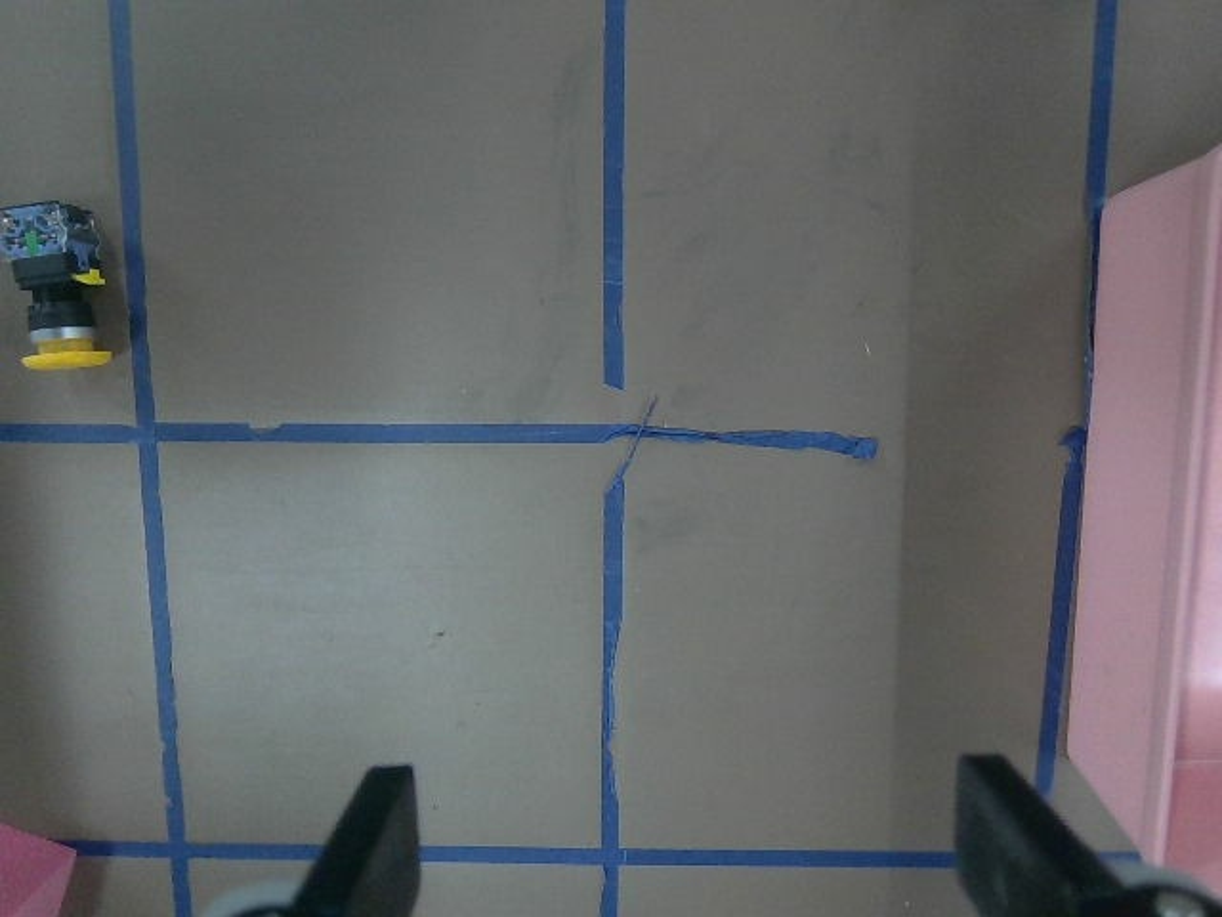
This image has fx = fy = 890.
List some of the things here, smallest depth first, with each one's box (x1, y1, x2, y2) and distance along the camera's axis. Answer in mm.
pink plastic bin: [1069, 147, 1222, 892], 390 mm
pink box: [0, 825, 74, 917], 472 mm

